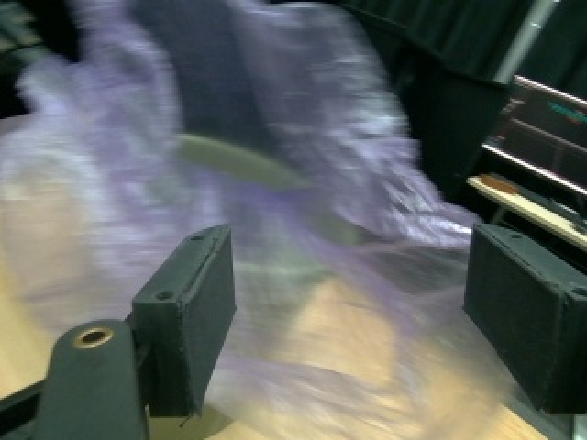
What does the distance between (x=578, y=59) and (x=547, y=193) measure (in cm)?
63.3

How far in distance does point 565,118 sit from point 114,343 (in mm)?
2025

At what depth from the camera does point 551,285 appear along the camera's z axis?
0.225 feet

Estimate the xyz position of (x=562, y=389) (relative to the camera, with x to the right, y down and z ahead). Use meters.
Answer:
(0.048, 0.031, 0.069)

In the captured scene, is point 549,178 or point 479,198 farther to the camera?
point 479,198

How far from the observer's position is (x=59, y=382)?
2.13 inches

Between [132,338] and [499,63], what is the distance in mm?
2275

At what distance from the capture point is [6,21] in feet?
0.91

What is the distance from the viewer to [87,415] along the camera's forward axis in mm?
49

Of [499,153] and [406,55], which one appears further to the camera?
[406,55]

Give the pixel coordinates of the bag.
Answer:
(276, 165)

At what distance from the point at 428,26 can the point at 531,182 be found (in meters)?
0.98

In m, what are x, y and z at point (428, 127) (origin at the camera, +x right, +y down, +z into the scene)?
(0.679, -0.466, 1.969)

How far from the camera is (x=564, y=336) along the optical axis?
6.6cm

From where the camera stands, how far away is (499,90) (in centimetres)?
160.8

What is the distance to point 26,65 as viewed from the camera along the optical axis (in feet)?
0.86

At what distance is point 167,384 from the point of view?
0.07 metres
